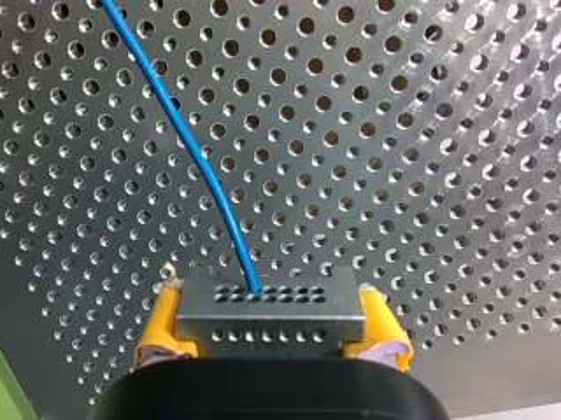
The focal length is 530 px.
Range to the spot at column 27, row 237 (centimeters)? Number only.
32.8
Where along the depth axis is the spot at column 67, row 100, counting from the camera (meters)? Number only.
0.292
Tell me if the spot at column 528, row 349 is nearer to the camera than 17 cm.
No.
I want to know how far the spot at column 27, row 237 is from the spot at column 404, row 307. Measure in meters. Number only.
0.244
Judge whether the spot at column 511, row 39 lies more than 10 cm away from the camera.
Yes.
